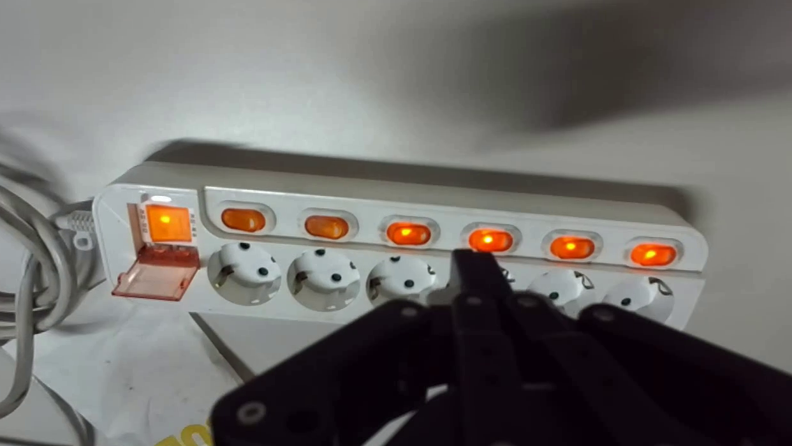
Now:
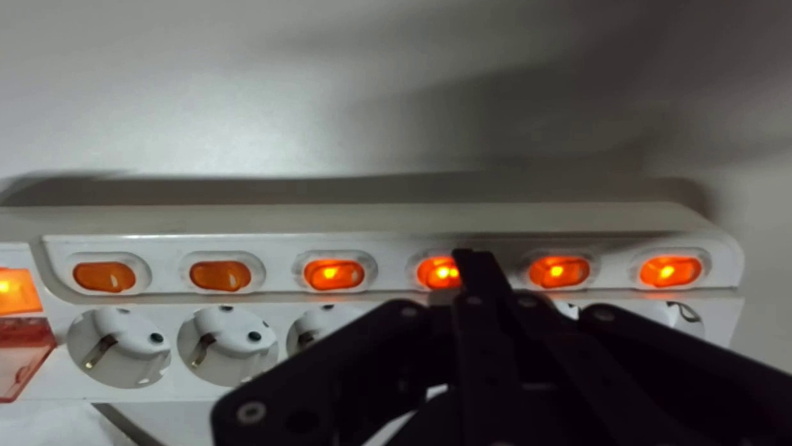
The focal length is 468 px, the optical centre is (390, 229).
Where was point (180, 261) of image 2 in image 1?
[299, 213]
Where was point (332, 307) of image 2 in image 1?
[398, 260]
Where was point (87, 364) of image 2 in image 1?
[216, 284]
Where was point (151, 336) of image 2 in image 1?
[259, 270]
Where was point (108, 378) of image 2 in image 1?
[230, 296]
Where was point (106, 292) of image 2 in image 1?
[243, 231]
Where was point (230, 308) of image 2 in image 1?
[323, 253]
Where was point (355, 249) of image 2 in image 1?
[426, 216]
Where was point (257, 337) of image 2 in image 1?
[338, 278]
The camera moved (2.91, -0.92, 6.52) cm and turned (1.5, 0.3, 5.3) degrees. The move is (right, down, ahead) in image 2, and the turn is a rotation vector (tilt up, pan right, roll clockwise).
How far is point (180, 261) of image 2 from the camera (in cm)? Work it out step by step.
Match in image 1: (299, 213)
Lens distortion: small
Corrected for the turn = (299, 213) rotated by (-1.5, -0.3, -5.3) degrees = (296, 234)
Parallax in x = 296 - 180 = 116 px
Pixels from centre = 296 - 390 = -94 px
Depth = (focal length · move right - pixels from centre · move ahead) / parallax = (468 · 2.91 - (-94) · 6.52) / 116 = (1361.88 - (-612.88)) / 116 = 1974.76 / 116 = 17.0 cm
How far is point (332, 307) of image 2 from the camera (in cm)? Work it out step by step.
Match in image 1: (398, 260)
Lens distortion: small
Corrected for the turn = (398, 260) rotated by (-1.5, -0.3, -5.3) degrees = (399, 272)
Parallax in x = 399 - 332 = 67 px
Pixels from centre = 399 - 390 = 9 px
Depth = (focal length · move right - pixels from centre · move ahead) / parallax = (468 · 2.91 - 9 · 6.52) / 67 = (1361.88 - 58.68) / 67 = 1303.2 / 67 = 19.5 cm
